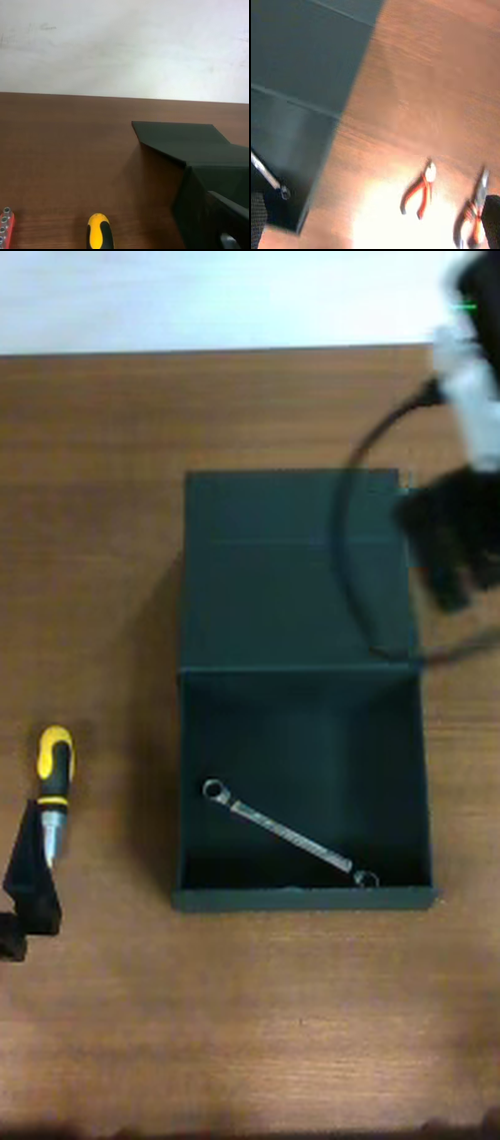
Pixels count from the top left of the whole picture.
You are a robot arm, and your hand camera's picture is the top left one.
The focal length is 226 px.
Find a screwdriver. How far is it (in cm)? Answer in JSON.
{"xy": [98, 234], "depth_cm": 23.7}
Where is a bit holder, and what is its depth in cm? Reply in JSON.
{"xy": [3, 230], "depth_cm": 24.6}
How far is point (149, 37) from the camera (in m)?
0.574
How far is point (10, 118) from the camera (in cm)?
48.9
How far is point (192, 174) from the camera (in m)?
0.271
